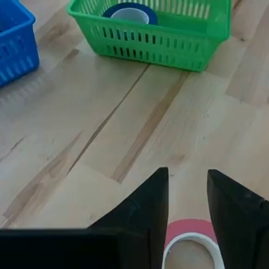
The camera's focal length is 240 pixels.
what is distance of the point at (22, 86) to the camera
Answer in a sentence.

The distance between the camera and the point at (22, 86) comes out to 10.3 inches.

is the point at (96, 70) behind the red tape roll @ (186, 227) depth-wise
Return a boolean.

true

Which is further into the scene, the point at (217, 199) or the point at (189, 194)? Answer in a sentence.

Comparing the point at (189, 194) and the point at (217, 199), the more distant object is the point at (189, 194).

